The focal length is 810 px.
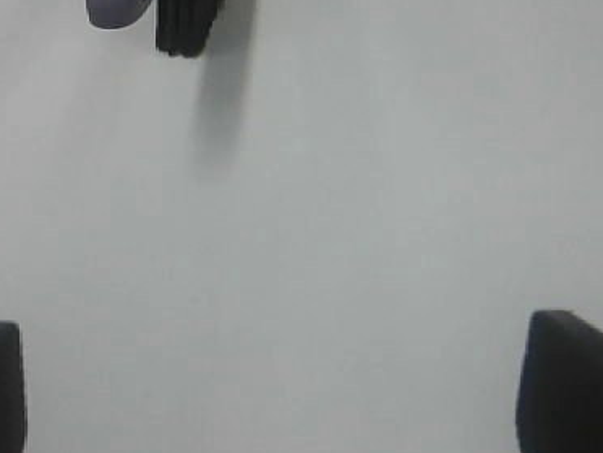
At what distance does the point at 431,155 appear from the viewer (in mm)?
500

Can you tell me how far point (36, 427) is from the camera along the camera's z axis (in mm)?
387

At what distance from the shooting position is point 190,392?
39.9 cm

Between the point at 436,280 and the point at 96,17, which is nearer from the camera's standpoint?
the point at 96,17

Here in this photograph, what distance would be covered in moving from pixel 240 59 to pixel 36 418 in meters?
0.280

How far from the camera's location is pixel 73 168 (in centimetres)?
49.2

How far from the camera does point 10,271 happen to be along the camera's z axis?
1.456ft

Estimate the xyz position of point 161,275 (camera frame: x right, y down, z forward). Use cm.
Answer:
(-7.7, 2.6, 44.3)

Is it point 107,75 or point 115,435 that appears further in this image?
point 107,75

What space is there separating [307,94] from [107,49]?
0.150 m

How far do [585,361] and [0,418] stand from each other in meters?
0.076

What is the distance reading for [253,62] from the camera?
1.825 ft

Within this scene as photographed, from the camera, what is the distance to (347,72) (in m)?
0.549

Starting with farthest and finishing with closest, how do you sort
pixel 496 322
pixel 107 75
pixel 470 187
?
pixel 107 75 → pixel 470 187 → pixel 496 322

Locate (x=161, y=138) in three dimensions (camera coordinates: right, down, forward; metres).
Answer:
(-0.089, -0.055, 0.508)

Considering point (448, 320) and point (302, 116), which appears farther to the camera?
point (302, 116)

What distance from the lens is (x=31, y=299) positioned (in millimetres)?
433

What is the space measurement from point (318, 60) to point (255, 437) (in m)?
0.275

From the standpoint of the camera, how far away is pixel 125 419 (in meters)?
0.390

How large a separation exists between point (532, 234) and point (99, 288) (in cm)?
24.0

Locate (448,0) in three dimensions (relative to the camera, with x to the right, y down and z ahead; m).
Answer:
(0.109, -0.168, 0.600)

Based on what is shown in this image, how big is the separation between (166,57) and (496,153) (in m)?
0.234

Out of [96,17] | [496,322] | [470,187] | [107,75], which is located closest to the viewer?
[96,17]
